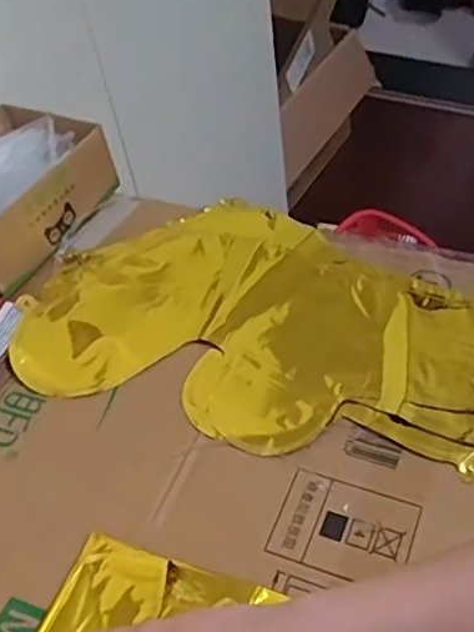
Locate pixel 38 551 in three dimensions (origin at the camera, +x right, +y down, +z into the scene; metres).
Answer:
(-0.131, 0.158, 0.474)

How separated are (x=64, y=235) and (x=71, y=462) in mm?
253

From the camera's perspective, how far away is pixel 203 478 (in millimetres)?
491

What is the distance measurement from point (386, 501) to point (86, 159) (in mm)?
422

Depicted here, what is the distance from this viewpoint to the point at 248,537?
45.9 centimetres

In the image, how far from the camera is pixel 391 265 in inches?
24.45

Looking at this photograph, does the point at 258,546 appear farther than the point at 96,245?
No

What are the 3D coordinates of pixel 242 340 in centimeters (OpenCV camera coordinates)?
(0.6, 2.1, 58.2)

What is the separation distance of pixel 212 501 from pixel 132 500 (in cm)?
5.5

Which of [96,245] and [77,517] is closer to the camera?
[77,517]

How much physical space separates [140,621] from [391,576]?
15.8 cm

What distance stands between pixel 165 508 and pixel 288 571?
0.095m

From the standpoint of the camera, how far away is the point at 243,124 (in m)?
1.323

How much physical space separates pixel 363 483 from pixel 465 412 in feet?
0.318

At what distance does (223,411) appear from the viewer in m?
0.526

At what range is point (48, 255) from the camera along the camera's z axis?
668 millimetres

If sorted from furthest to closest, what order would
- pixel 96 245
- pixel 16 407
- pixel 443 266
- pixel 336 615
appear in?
pixel 96 245 → pixel 443 266 → pixel 16 407 → pixel 336 615

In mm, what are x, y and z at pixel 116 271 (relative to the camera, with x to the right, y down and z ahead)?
(-106, -39, 643)

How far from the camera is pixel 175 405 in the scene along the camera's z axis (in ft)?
1.767

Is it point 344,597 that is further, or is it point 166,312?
point 166,312

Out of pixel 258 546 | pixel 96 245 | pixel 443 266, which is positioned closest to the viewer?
pixel 258 546

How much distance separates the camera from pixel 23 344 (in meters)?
0.592

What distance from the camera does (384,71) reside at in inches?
93.72
